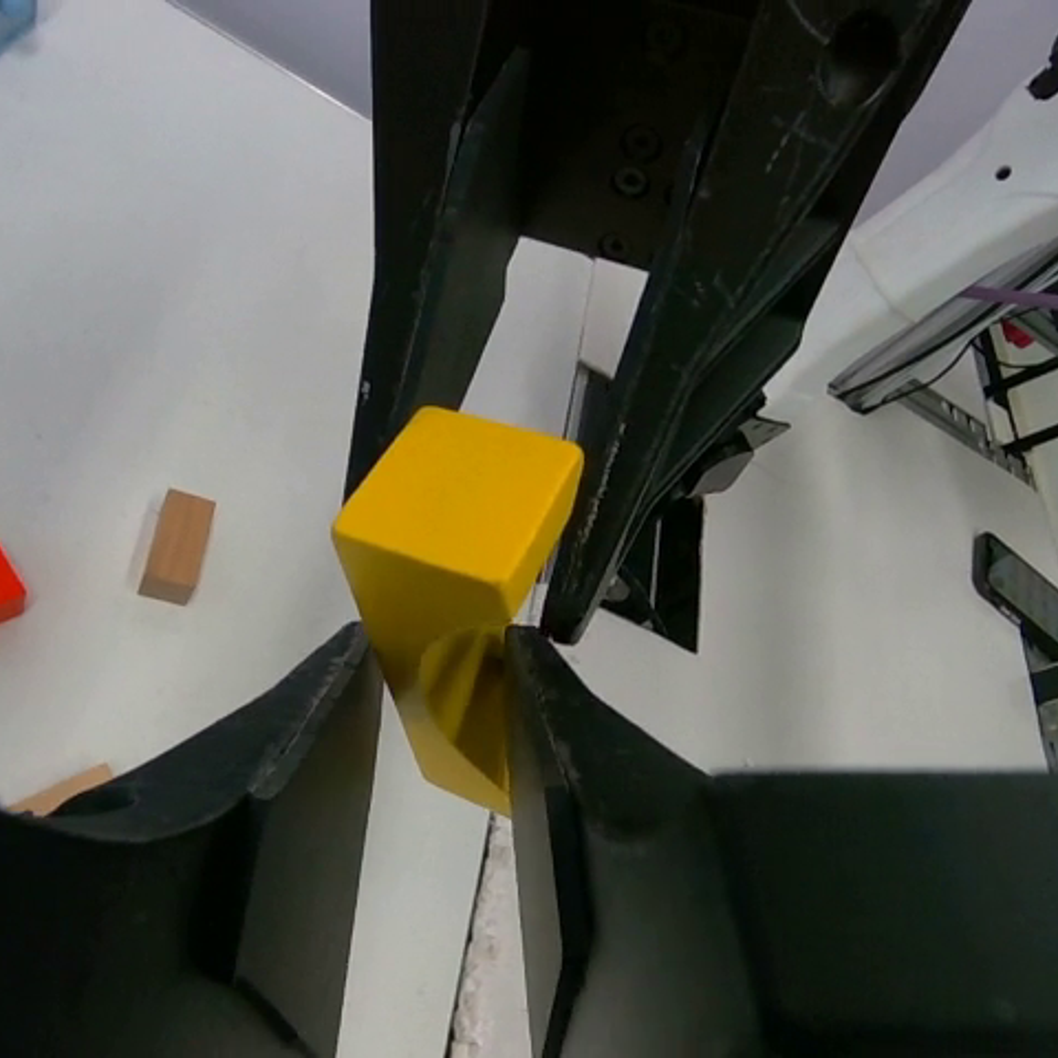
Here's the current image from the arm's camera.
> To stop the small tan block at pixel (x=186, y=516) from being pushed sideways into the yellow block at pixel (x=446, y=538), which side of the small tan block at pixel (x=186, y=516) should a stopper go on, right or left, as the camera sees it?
right
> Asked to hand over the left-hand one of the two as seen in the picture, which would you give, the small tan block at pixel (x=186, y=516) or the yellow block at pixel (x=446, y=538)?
the small tan block
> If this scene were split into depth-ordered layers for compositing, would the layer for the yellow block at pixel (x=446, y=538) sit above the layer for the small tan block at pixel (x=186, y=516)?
yes
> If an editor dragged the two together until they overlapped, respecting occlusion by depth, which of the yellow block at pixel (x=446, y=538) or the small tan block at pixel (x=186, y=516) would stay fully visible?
the yellow block
